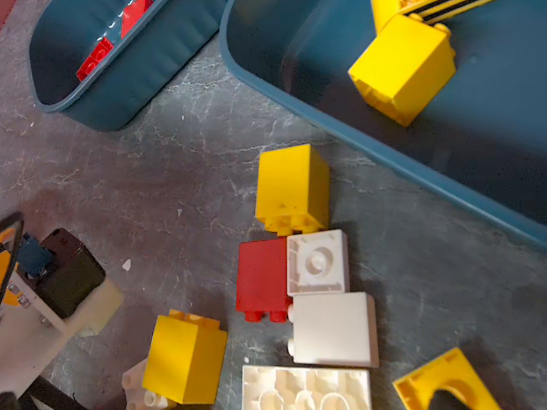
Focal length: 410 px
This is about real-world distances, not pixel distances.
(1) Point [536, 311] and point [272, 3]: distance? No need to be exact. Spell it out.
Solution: Two hundred eleven millimetres
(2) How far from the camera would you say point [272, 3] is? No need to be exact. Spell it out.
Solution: Two hundred sixty-six millimetres
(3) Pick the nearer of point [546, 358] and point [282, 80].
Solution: Point [546, 358]
